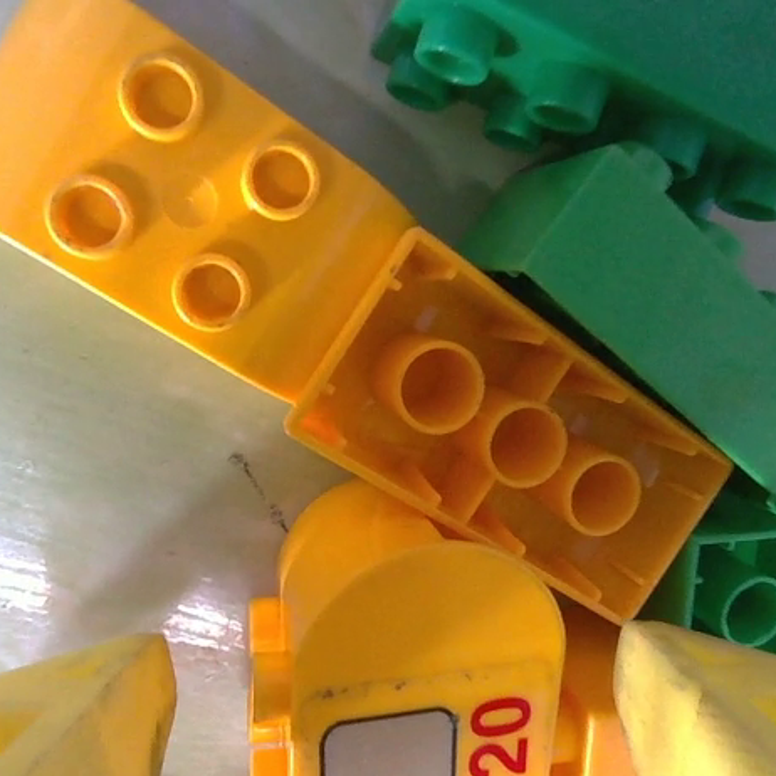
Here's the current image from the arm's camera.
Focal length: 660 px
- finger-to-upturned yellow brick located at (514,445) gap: 3.6 centimetres
